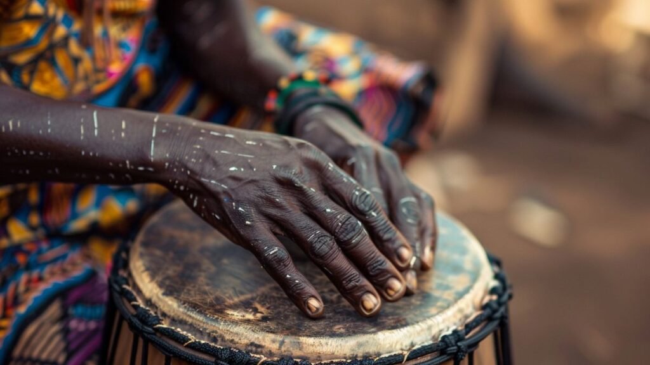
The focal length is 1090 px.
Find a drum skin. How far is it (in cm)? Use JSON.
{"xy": [264, 311], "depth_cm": 78.2}
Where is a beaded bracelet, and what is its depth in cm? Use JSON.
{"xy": [303, 99], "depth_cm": 96.5}
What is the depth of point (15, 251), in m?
0.918
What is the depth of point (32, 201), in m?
0.935
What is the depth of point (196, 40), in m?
1.065
